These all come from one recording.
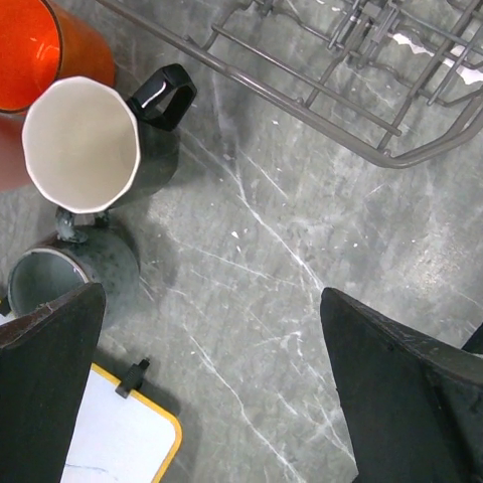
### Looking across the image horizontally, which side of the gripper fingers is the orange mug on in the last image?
left

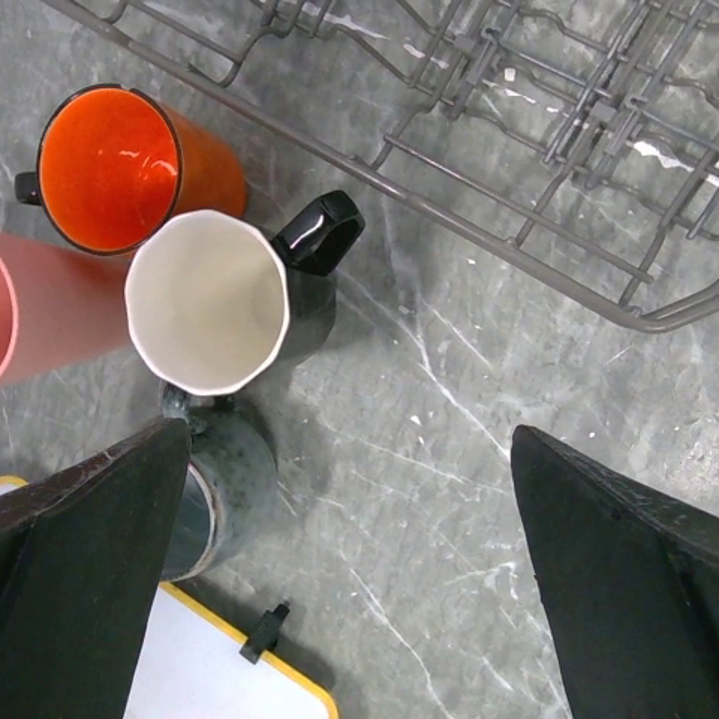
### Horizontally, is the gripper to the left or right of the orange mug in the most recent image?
right

